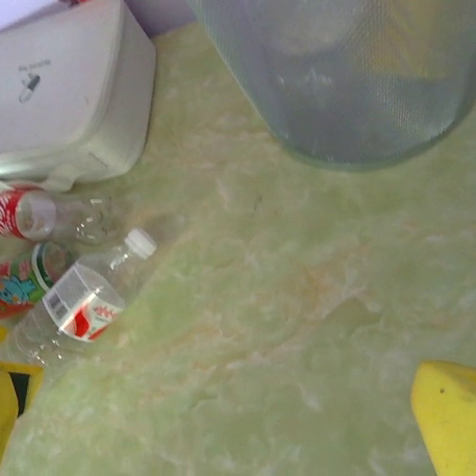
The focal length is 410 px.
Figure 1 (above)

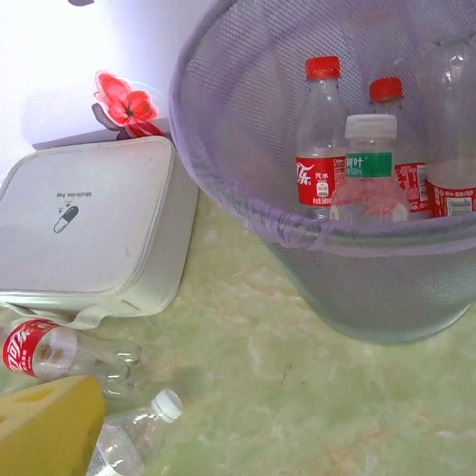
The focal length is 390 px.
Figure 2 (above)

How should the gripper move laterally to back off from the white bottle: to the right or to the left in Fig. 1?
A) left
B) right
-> B
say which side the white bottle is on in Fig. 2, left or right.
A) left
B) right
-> A
